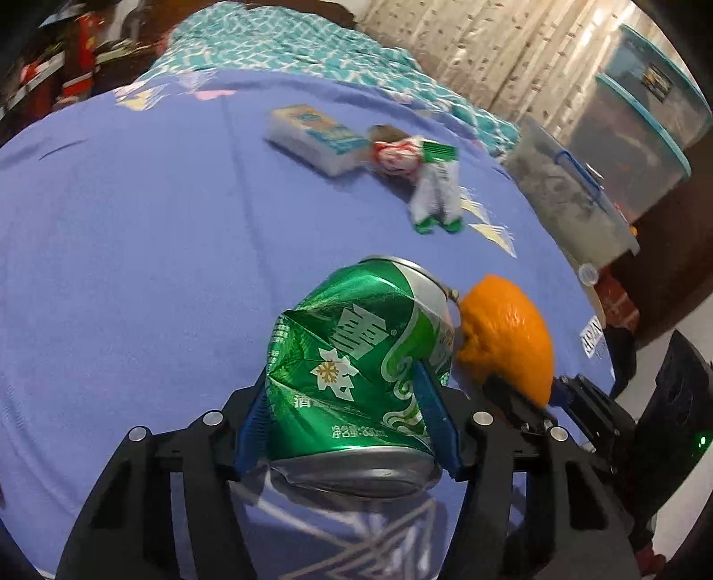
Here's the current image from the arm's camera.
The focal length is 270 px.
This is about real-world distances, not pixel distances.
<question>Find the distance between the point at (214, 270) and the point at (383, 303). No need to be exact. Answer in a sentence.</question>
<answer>Between the point at (214, 270) and the point at (383, 303), the distance is 10cm.</answer>
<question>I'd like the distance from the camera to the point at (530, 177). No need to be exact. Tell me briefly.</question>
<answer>The camera is separated from the point at (530, 177) by 57cm.</answer>
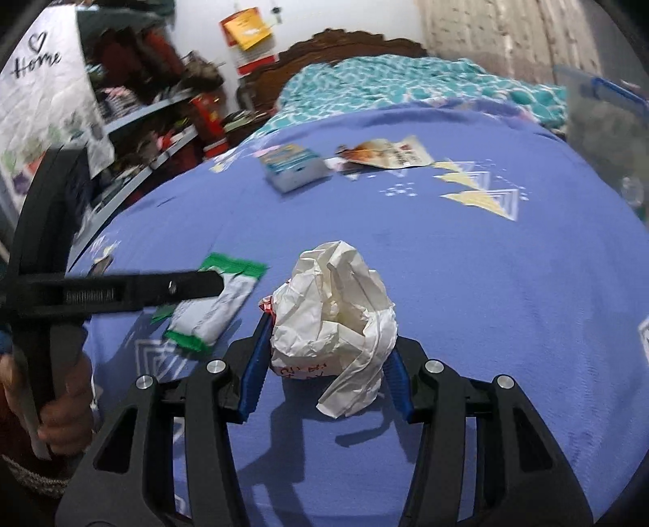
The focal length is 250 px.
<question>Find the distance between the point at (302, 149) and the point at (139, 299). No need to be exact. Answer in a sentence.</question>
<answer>Between the point at (302, 149) and the point at (139, 299), the distance is 29cm.</answer>
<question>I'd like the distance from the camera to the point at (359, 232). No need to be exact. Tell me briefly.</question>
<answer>The camera is separated from the point at (359, 232) by 21cm.</answer>
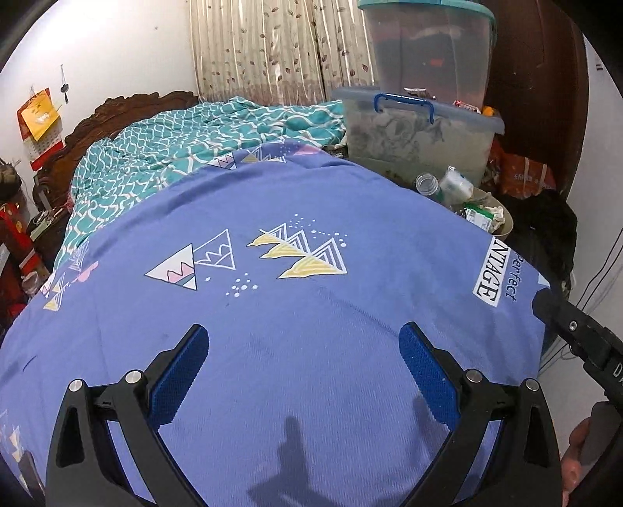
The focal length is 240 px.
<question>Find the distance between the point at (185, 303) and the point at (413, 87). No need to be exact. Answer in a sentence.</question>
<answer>Between the point at (185, 303) and the point at (413, 87), the distance is 69cm.</answer>
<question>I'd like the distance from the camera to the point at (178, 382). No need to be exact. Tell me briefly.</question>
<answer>The camera is separated from the point at (178, 382) by 8cm.</answer>
